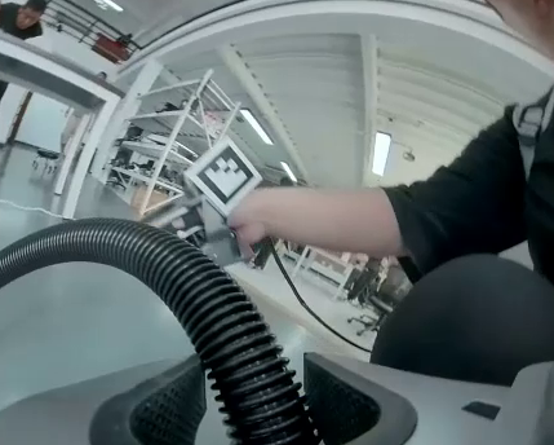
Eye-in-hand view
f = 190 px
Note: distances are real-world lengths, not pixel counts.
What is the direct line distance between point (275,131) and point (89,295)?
4.57m
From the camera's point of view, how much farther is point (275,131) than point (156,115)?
2.29m
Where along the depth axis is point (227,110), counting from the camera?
2.40m
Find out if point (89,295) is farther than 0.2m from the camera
Yes
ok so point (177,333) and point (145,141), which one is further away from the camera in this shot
Point (145,141)
